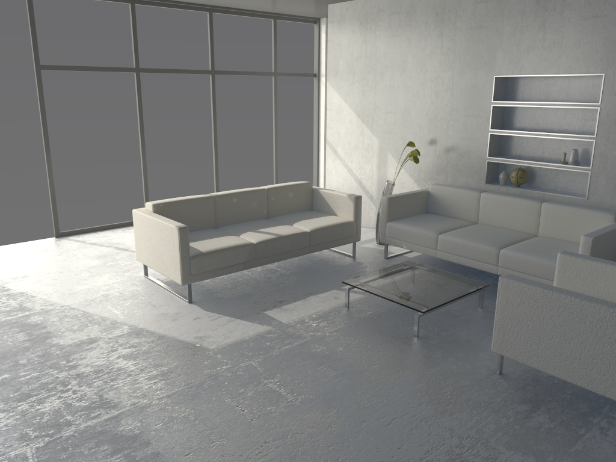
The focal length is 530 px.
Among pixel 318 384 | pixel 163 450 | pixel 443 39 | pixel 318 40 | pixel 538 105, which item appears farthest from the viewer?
pixel 318 40

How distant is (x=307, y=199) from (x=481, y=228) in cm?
169

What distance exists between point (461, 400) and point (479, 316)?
114 centimetres

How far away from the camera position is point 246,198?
190 inches

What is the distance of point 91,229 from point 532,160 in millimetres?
4594

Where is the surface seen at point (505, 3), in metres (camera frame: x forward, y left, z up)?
(4.60, -1.70, 1.96)

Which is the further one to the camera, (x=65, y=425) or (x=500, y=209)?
(x=500, y=209)

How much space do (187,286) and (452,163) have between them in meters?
2.87

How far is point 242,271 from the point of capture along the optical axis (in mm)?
4682

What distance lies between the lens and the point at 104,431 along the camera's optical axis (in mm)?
2476

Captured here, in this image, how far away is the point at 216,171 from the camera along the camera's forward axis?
6.82 m

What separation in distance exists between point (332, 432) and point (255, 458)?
0.38m

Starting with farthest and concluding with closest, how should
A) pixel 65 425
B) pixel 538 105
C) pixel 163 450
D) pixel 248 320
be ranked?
pixel 538 105 → pixel 248 320 → pixel 65 425 → pixel 163 450

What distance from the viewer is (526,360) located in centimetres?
277

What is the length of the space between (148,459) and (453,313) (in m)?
2.34

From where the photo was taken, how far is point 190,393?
9.16ft

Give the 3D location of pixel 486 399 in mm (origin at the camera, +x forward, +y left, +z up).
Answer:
(2752, -920, -867)

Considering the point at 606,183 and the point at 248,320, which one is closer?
the point at 248,320

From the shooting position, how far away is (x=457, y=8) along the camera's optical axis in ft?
16.2

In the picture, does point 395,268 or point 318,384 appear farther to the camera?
point 395,268

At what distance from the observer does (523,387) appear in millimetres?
2860

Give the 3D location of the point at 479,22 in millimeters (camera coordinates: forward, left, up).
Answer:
(4811, -1543, 1880)

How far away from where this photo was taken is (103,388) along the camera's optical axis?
283 cm
